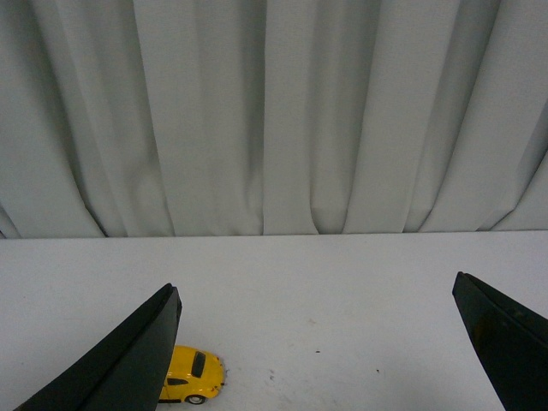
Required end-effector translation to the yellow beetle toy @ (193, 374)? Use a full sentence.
In the end effector's own frame, reaching the yellow beetle toy @ (193, 374) takes a move of 86 millimeters left, 229 millimeters down and 125 millimeters forward.

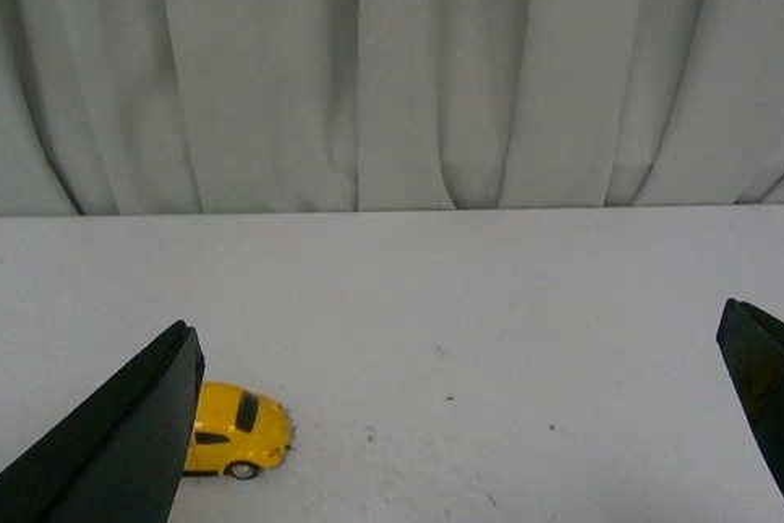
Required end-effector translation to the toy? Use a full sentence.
In the end effector's own frame, reaching the toy takes a move of 81 millimeters left, 204 millimeters down and 143 millimeters forward.

